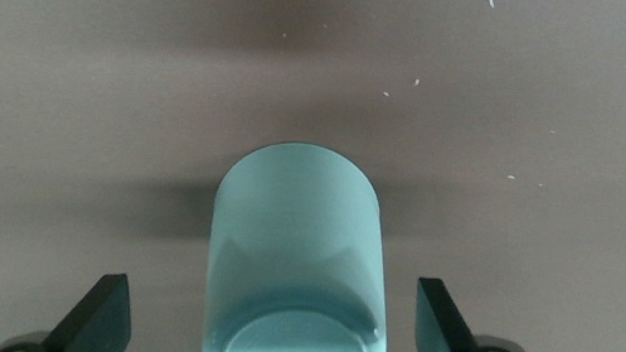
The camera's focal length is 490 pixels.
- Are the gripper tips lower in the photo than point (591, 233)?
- Yes.
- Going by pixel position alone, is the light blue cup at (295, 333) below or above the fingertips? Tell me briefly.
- In the picture, the light blue cup at (295, 333) is below the fingertips.
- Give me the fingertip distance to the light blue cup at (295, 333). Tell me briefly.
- Measured from the fingertips, the light blue cup at (295, 333) is 2.7 centimeters away.
